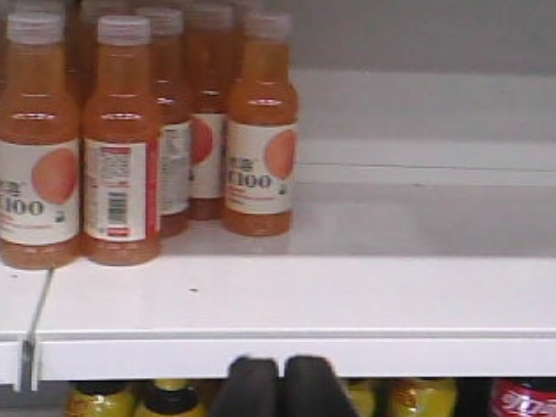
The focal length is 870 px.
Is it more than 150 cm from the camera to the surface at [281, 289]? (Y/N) N
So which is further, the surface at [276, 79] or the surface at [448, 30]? The surface at [448, 30]
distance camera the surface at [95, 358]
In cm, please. Around 60.3 cm
